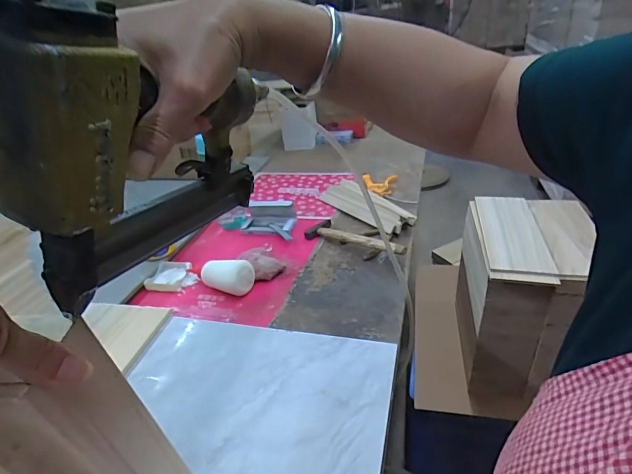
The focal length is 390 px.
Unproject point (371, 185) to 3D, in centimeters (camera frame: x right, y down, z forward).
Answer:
(14.7, -13.5, 103.4)

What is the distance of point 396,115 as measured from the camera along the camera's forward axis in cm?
30.5

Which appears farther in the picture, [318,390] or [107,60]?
[318,390]

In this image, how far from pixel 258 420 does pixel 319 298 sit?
0.825 feet

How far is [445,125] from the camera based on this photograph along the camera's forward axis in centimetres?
31.0

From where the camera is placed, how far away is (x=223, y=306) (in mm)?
719

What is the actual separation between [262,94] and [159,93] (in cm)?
15.4

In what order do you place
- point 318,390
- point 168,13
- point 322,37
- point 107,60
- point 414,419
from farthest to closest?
point 414,419 → point 318,390 → point 322,37 → point 168,13 → point 107,60

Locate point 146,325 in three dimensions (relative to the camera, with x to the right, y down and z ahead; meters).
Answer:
(-0.297, 0.156, 0.689)

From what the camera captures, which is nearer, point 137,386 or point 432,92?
point 432,92

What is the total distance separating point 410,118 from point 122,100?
0.678 ft

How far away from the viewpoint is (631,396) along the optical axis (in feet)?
0.53

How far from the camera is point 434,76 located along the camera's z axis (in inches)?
11.43

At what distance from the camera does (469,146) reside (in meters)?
0.32

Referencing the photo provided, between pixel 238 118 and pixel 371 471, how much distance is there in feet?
1.24

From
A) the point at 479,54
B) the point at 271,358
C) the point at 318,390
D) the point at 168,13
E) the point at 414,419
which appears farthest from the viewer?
the point at 414,419

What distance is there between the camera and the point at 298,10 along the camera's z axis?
25.4cm

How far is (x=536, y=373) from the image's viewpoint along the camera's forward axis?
0.74 m

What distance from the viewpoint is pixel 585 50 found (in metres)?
0.23

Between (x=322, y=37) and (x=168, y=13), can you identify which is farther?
(x=322, y=37)

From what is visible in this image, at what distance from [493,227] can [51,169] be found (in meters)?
0.82

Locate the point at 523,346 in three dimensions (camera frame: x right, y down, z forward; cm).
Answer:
(37.3, 19.7, 70.6)

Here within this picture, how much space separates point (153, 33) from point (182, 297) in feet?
2.02
